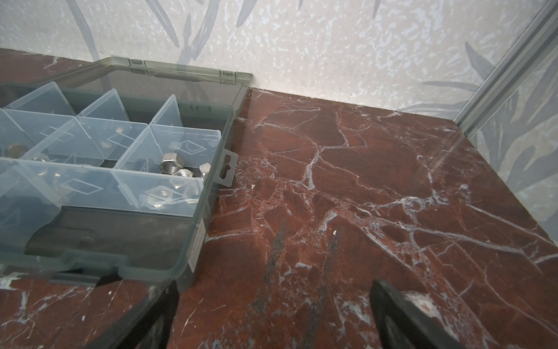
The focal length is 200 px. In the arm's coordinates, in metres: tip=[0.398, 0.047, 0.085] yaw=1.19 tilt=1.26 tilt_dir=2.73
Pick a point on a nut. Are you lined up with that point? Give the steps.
Nut: pixel (173, 163)
Going straight down, the gripper lands at: (261, 324)
Offset right in the image ≈ -0.102 m
Offset up in the image ≈ 0.133 m
Image right, in the arm's axes = (cos(yaw), sin(yaw)) = (cos(1.19), sin(1.19)) = (0.372, 0.928)
Image up, in the arm's axes = (-sin(yaw), cos(yaw)) = (-0.928, 0.372)
Move = offset right · image right + offset up · image up = -0.102 · (0.372, 0.928) + 0.133 · (-0.928, 0.372) = (-0.161, -0.045) m
Target = tip + move = (0.398, 0.047) + (-0.161, -0.045) = (0.237, 0.002) m
Length of the move = √((-0.161)² + (-0.045)²) = 0.167 m
Lined up (within 0.02 m)? 0.167 ≥ 0.02, so no
